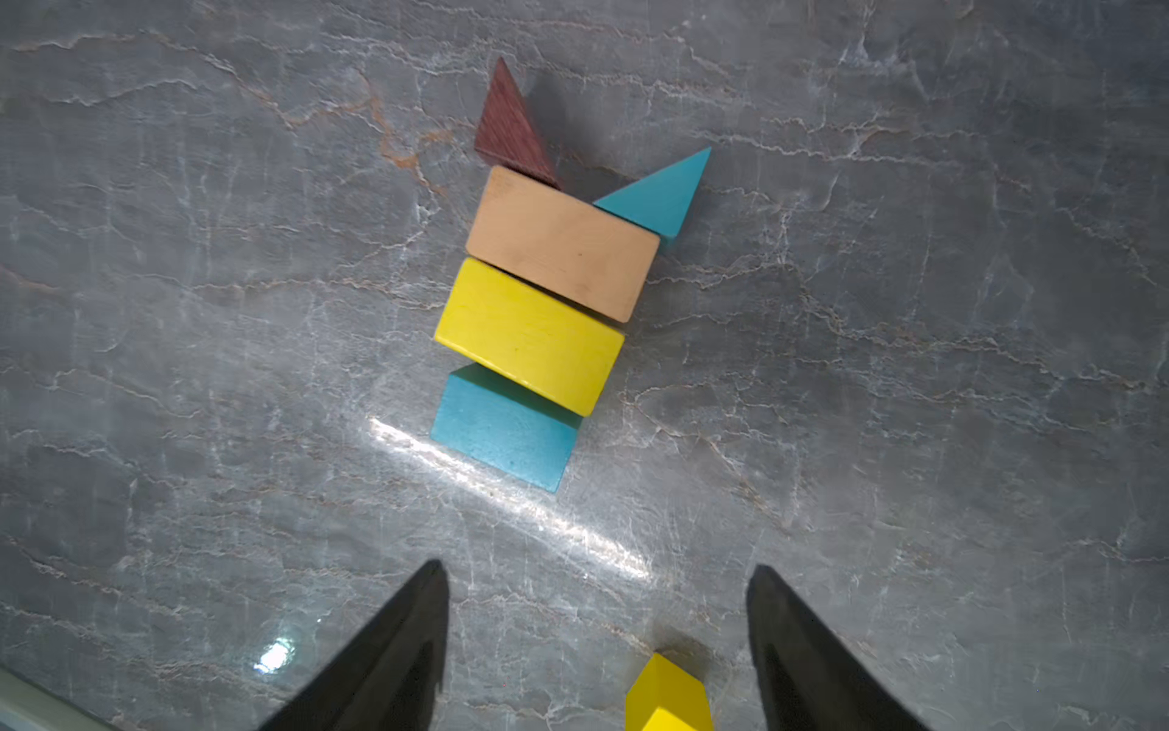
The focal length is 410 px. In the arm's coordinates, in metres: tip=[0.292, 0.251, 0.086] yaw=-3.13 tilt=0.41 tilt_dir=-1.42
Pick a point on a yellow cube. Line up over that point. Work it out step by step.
Yellow cube: at (667, 704)
Where the gripper would land: (605, 473)
Error right in the picture ≈ 0.025 m
Error up in the picture ≈ -0.078 m
Picture right, in the arm's axes = (cos(yaw), sin(yaw)) = (cos(-3.13), sin(-3.13)) = (-1.000, -0.012)
Picture up, in the arm's axes = (-sin(yaw), cos(yaw)) = (0.012, -1.000)
Move = error right * picture right + error up * picture up = 0.025 * (-1.000, -0.012) + (-0.078) * (0.012, -1.000) = (-0.026, 0.078) m
Target = tip + move = (0.292, 0.251) + (-0.026, 0.078) = (0.266, 0.329) m
Length of the move = sqrt((-0.026)^2 + 0.078^2) = 0.082 m
Lined up before the move (within 0.02 m)? 0.082 >= 0.02, so no
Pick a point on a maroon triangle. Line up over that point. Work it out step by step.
Maroon triangle: at (509, 143)
Where the gripper would land: (605, 473)
Error right in the picture ≈ -0.032 m
Error up in the picture ≈ 0.113 m
Picture right, in the arm's axes = (cos(yaw), sin(yaw)) = (cos(-3.13), sin(-3.13)) = (-1.000, -0.012)
Picture up, in the arm's axes = (-sin(yaw), cos(yaw)) = (0.012, -1.000)
Move = error right * picture right + error up * picture up = -0.032 * (-1.000, -0.012) + 0.113 * (0.012, -1.000) = (0.033, -0.113) m
Target = tip + move = (0.292, 0.251) + (0.033, -0.113) = (0.325, 0.138) m
Length of the move = sqrt(0.033^2 + (-0.113)^2) = 0.118 m
Lined up before the move (within 0.02 m)? 0.118 >= 0.02, so no
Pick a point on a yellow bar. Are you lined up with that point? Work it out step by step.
Yellow bar: at (513, 328)
Where the gripper would land: (605, 473)
Error right in the picture ≈ -0.030 m
Error up in the picture ≈ 0.056 m
Picture right, in the arm's axes = (cos(yaw), sin(yaw)) = (cos(-3.13), sin(-3.13)) = (-1.000, -0.012)
Picture up, in the arm's axes = (-sin(yaw), cos(yaw)) = (0.012, -1.000)
Move = error right * picture right + error up * picture up = -0.030 * (-1.000, -0.012) + 0.056 * (0.012, -1.000) = (0.031, -0.056) m
Target = tip + move = (0.292, 0.251) + (0.031, -0.056) = (0.323, 0.195) m
Length of the move = sqrt(0.031^2 + (-0.056)^2) = 0.064 m
Lined up (within 0.02 m)? 0.064 >= 0.02, so no
